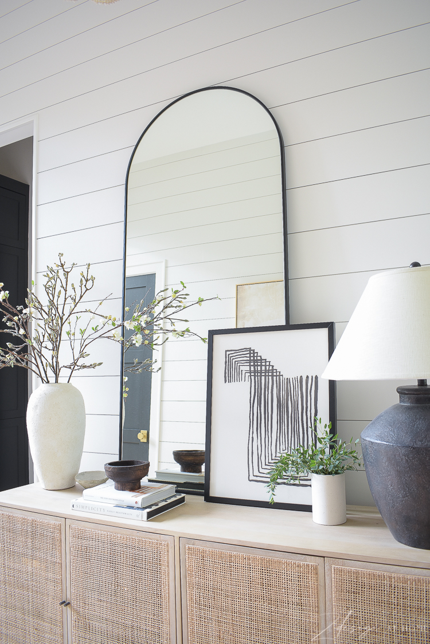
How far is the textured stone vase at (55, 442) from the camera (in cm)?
153.1
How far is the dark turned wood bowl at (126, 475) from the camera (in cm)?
130.3
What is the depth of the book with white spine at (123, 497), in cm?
127.3
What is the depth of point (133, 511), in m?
1.236
